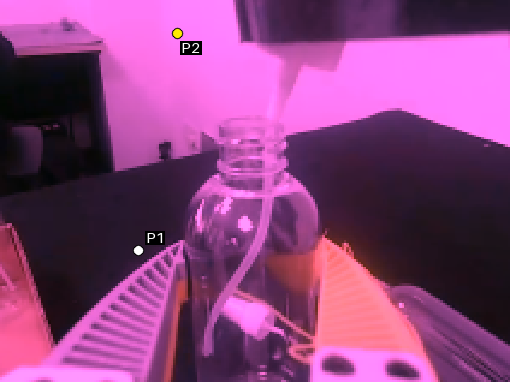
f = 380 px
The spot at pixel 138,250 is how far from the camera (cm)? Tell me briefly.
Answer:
Looks like 37cm.
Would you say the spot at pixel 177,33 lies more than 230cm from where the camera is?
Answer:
No.
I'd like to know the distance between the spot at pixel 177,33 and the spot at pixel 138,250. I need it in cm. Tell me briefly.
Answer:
About 128cm apart.
